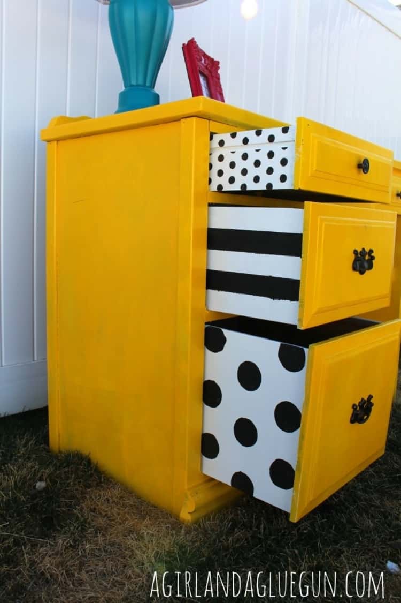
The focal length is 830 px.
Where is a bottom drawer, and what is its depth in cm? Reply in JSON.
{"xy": [295, 406], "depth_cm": 152.6}
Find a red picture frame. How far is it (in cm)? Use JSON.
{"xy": [202, 72], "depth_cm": 182.5}
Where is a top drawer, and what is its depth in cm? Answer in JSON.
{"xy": [301, 163], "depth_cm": 150.0}
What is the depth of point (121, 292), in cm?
172.9
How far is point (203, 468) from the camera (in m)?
1.669
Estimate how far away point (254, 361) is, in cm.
156.9
